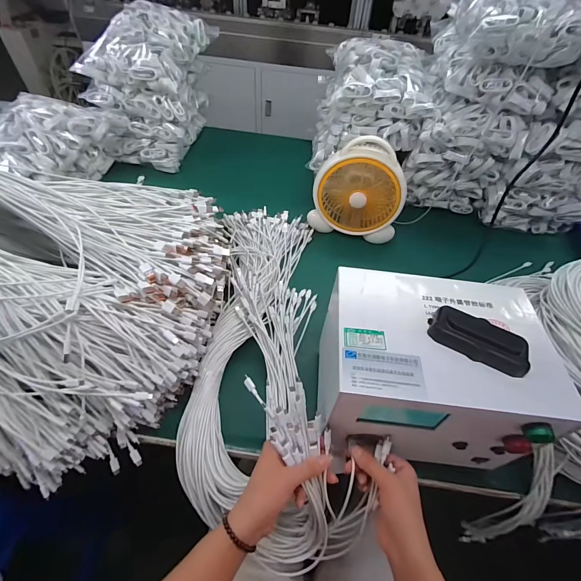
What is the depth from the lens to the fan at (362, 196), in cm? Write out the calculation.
Edge pixels: (369, 135), (369, 243)
Real size across the line of sight ≈ 26.0 cm
Apparent size = 243 - 135 = 108 px
Focal length ≈ 320 px
Distance from the camera = focal length * real size / apparent size = 320 * 26.0 / 108 = 77.0 cm
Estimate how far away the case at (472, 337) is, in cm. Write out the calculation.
Edge pixels: (428, 319), (529, 369)
Real size across the line of sight ≈ 13.4 cm
Apparent size = sqrt((529 - 428)^2 + (369 - 319)^2) = 113 px
Distance from the camera = focal length * real size / apparent size = 320 * 13.4 / 113 = 37.9 cm
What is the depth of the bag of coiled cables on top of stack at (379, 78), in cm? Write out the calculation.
Edge pixels: (325, 95), (431, 95)
Real size across the line of sight ≈ 26.8 cm
Apparent size = 431 - 325 = 106 px
Distance from the camera = focal length * real size / apparent size = 320 * 26.8 / 106 = 80.9 cm
